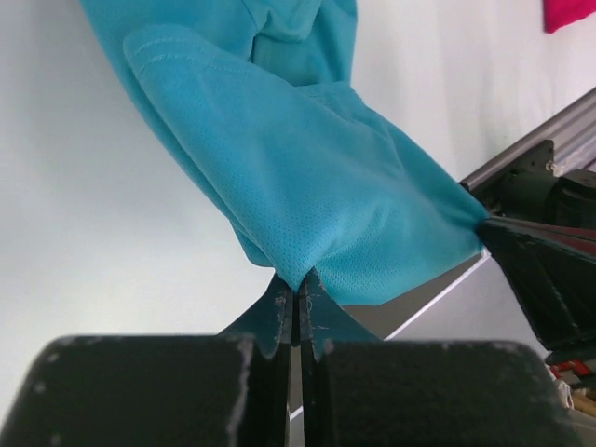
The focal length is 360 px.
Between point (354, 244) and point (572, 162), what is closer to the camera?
point (354, 244)

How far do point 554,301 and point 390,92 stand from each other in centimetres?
23.0

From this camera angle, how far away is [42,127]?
216mm

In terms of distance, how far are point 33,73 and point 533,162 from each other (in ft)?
1.82

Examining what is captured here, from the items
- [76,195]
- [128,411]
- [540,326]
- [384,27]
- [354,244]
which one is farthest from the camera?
[384,27]

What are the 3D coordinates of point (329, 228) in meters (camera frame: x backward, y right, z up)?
(-0.140, 0.013, -0.001)

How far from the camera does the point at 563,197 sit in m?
0.39

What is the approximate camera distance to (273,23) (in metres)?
0.25

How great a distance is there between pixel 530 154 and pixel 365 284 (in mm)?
440

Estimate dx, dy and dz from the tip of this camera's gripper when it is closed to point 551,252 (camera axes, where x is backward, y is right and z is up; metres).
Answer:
(-0.047, 0.145, 0.002)

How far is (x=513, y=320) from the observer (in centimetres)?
61.0

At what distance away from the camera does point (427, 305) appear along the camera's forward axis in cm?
46.3

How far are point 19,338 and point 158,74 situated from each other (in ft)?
0.69

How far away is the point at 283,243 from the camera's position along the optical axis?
0.416 ft

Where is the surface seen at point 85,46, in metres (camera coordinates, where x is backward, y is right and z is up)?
(-0.215, -0.128, 0.109)

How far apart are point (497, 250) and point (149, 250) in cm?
24.3

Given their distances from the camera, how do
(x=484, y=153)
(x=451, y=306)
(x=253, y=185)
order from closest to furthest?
(x=253, y=185), (x=484, y=153), (x=451, y=306)

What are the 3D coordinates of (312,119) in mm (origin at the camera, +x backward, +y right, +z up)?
(-190, 8, 56)

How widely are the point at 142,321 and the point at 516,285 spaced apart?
26.9cm

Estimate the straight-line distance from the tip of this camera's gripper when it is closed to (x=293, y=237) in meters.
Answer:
0.02

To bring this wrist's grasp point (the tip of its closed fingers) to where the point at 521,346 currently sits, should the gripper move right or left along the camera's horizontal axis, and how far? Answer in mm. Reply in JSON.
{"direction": "right", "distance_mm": 22}

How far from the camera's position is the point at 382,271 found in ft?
0.56

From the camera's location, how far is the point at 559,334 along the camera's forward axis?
0.642 feet

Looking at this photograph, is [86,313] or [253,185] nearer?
[253,185]

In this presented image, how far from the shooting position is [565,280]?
0.19 metres

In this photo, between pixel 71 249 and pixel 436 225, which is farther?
pixel 71 249

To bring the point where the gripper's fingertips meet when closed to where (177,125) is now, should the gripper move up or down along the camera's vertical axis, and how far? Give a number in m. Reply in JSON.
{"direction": "up", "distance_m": 0.060}
